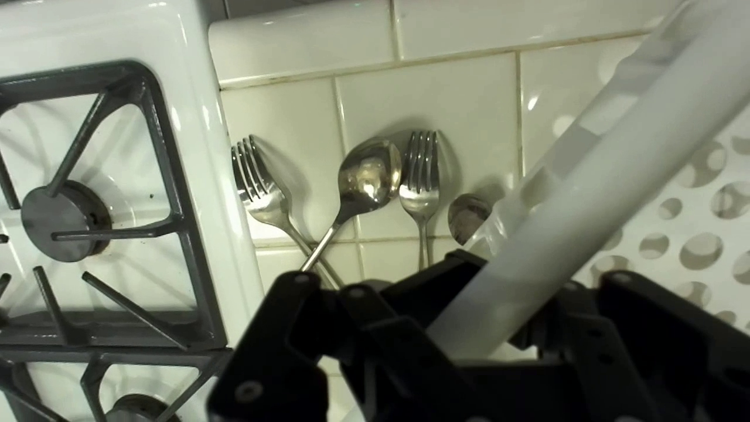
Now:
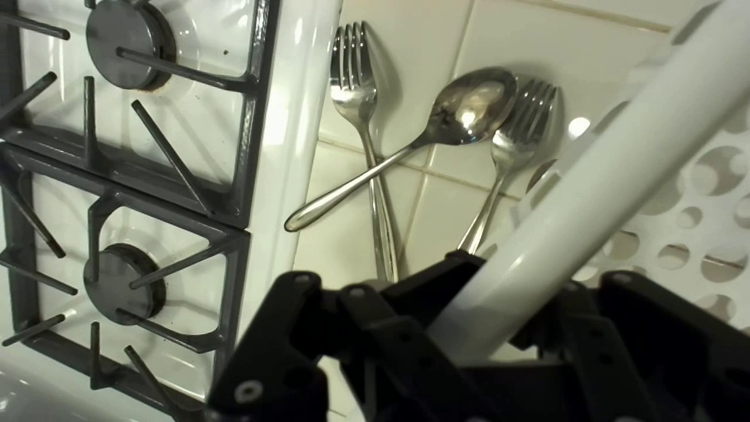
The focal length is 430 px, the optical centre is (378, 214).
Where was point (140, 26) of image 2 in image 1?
[66, 204]
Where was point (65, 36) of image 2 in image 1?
[5, 240]
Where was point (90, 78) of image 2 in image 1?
[38, 268]
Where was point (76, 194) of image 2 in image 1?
[72, 365]
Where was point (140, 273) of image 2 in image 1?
[151, 418]
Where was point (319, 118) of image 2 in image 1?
[247, 228]
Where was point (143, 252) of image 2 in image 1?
[149, 396]
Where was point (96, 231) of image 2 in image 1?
[95, 397]
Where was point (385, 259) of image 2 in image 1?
hidden
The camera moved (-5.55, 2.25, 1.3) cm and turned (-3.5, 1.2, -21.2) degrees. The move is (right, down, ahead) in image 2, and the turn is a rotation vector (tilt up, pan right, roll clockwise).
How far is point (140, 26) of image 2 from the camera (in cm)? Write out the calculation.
Same point in image 1: (66, 204)
Lens distortion: small
Corrected for the turn = (66, 204) rotated by (3.5, -1.2, 21.2) degrees = (79, 61)
Parallax in x = 79 - 140 = -61 px
Pixels from centre = 79 - 378 = -299 px
Depth = (focal length * move right - pixels from centre * move ahead) / parallax = (430 * (-5.55) - (-299) * 1.3) / (-61) = (-2386.5 - (-388.7)) / (-61) = -1997.8 / (-61) = 32.8 cm
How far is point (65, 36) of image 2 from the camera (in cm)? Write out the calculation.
Same point in image 1: (5, 240)
Lens distortion: small
Corrected for the turn = (5, 240) rotated by (3.5, -1.2, 21.2) degrees = (7, 73)
Parallax in x = 7 - 65 = -58 px
Pixels from centre = 7 - 378 = -371 px
Depth = (focal length * move right - pixels from centre * move ahead) / parallax = (430 * (-5.55) - (-371) * 1.3) / (-58) = (-2386.5 - (-482.3)) / (-58) = -1904.2 / (-58) = 32.8 cm
